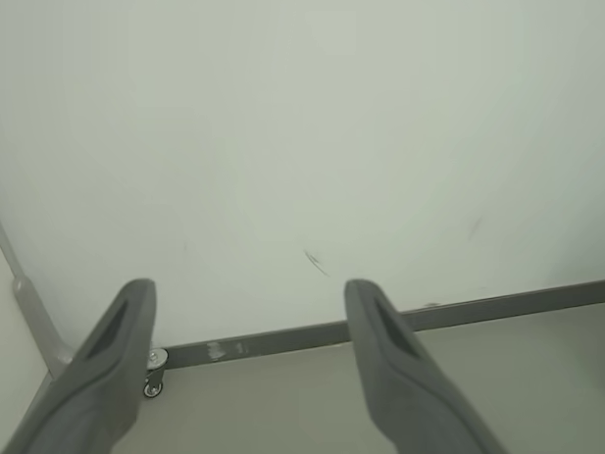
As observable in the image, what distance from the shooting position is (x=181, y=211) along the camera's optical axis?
70.9cm

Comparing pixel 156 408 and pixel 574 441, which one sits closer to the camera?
pixel 574 441

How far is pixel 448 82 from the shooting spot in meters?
0.670

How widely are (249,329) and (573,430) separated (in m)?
0.479

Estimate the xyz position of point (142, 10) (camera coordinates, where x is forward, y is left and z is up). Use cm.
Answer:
(58.8, 20.2, 27.4)

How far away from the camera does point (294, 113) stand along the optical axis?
26.19 inches

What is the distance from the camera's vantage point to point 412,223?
29.83 inches

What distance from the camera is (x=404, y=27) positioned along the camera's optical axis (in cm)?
63.2

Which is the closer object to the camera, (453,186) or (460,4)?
(460,4)

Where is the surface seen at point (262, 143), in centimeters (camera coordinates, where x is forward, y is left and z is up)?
(67.9, 5.8, 11.7)

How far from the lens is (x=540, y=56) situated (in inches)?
26.23

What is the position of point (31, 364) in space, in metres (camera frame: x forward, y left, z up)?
(0.704, 0.418, -0.213)

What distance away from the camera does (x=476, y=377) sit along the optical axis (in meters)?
0.741

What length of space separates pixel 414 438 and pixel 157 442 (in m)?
0.715

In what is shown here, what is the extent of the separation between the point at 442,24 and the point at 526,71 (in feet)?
0.448

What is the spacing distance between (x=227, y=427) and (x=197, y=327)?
0.172m

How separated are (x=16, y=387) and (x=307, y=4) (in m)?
0.666

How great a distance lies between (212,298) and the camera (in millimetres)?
778

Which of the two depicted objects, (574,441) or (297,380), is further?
(297,380)

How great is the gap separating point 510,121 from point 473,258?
0.222 m

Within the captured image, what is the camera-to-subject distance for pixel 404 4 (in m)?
0.620
